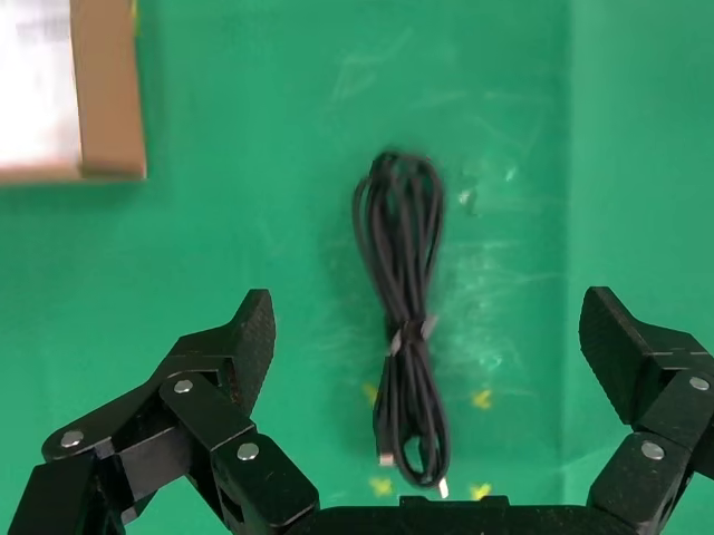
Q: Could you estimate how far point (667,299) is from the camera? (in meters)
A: 0.247
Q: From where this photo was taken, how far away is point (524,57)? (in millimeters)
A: 245
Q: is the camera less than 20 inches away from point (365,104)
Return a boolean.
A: True
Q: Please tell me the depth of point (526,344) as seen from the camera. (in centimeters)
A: 26.5
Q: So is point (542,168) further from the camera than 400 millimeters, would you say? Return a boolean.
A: False
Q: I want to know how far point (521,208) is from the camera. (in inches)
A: 10.0
